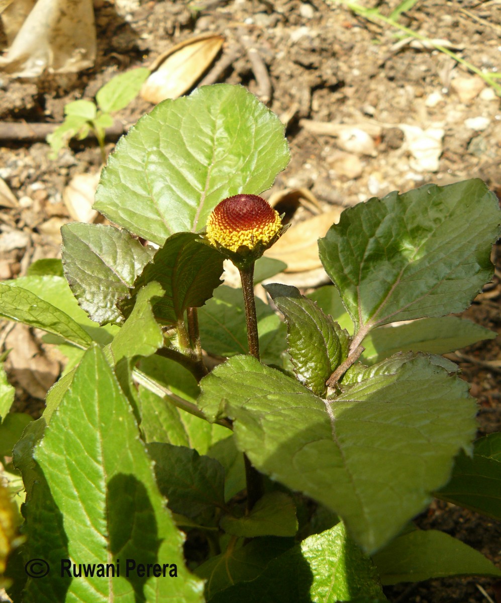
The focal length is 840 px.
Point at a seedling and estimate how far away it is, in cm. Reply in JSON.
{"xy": [97, 111], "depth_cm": 28.1}
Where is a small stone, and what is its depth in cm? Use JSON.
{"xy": [356, 141], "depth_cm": 28.2}
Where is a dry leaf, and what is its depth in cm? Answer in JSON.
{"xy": [180, 67], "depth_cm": 28.8}
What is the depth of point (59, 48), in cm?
28.6
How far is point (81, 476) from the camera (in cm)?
14.1
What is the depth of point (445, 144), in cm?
27.8
